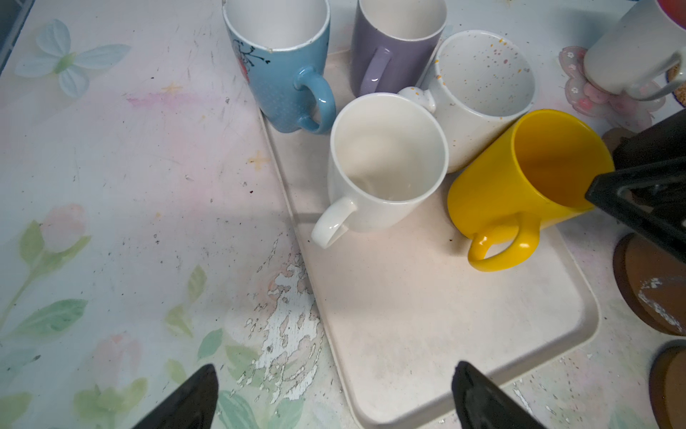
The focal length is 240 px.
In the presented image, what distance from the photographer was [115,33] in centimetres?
29.6

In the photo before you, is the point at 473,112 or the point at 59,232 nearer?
the point at 473,112

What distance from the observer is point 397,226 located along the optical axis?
25.7cm

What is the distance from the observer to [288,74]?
7.55 inches

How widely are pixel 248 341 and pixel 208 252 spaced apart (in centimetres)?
8.8

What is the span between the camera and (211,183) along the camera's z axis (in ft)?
0.84

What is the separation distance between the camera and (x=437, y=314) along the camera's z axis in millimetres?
236

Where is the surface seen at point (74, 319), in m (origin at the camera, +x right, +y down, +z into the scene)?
(-0.230, 0.074, 0.211)

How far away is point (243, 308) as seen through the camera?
0.22 metres

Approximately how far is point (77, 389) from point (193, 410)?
21.8 cm

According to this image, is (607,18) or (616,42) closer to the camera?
(616,42)

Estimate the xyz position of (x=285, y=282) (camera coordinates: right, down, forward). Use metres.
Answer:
(-0.048, 0.049, 0.233)

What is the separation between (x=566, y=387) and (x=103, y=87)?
0.57m

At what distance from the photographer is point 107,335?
210 millimetres

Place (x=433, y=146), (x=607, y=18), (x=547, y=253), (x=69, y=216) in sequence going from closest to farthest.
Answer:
1. (x=433, y=146)
2. (x=69, y=216)
3. (x=547, y=253)
4. (x=607, y=18)

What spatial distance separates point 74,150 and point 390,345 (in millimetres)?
373

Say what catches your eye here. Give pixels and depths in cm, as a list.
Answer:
- cream tray [445,315]: 23.6 cm
- light blue mug [282,85]: 20.0 cm

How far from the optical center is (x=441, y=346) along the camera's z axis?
228 mm
